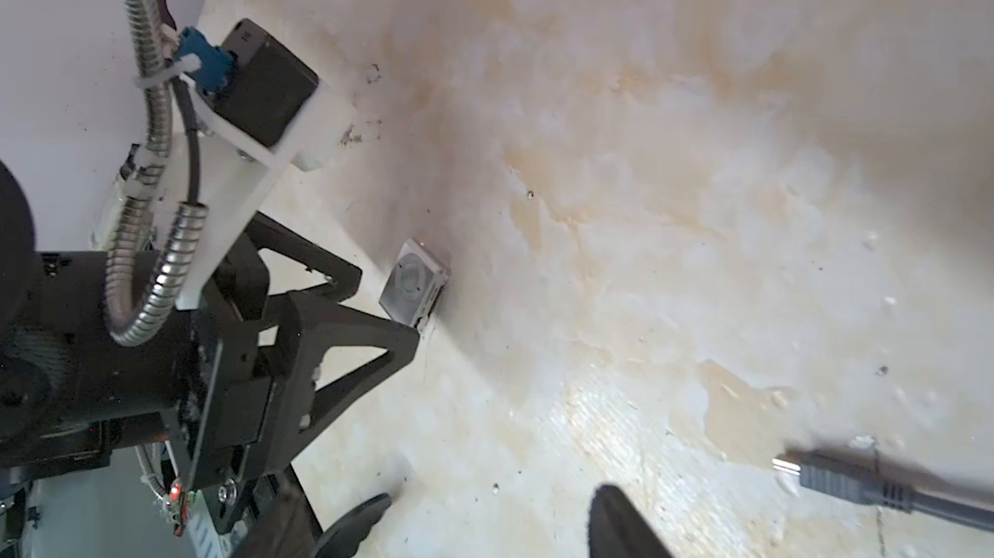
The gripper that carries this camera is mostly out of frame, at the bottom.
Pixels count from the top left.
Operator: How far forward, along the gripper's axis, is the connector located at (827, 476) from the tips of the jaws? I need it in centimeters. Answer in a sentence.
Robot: Along where the gripper points, the separation between its tips and the connector located at (827, 476) is 5.6 cm.
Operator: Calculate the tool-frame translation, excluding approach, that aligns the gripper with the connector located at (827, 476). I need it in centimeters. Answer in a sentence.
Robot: The in-plane displacement from the gripper axis to the connector located at (827, 476) amounts to 11.3 cm to the right and 5.7 cm down.
